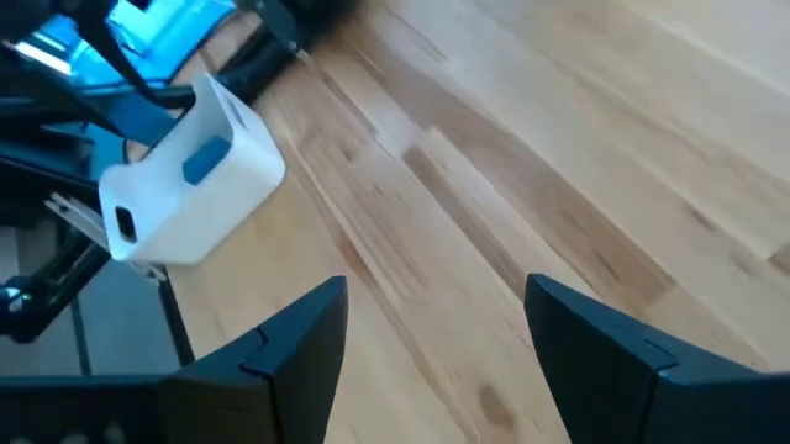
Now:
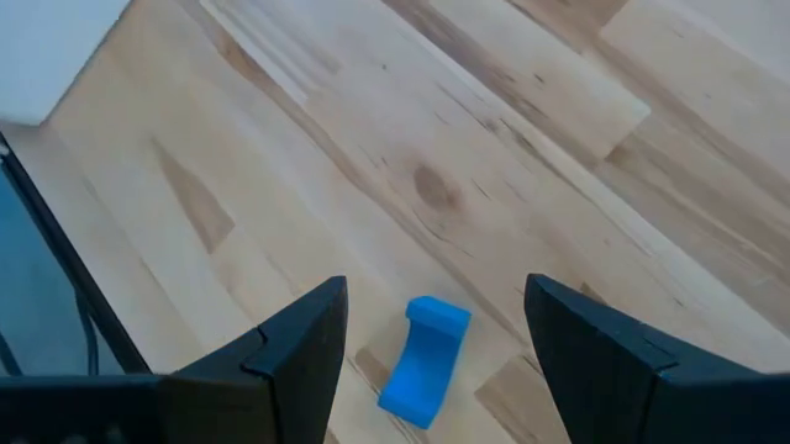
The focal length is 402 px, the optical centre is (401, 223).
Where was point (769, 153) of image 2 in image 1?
out of view
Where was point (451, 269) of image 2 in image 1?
out of view
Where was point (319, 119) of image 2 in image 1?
[407, 322]
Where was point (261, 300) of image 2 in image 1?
out of view
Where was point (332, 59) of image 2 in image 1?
[424, 276]
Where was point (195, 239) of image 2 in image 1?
hidden
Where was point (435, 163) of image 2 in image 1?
[497, 386]
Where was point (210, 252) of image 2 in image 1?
hidden
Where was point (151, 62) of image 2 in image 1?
[283, 239]
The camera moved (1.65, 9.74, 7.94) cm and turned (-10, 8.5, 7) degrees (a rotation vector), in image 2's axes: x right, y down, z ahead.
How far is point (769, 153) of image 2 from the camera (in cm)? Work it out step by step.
Same point in image 1: out of view, so can't triangulate
Estimated depth ≈ 19.1 cm
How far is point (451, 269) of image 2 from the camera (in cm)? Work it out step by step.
Same point in image 1: out of view, so can't triangulate
Estimated depth ≈ 23.6 cm
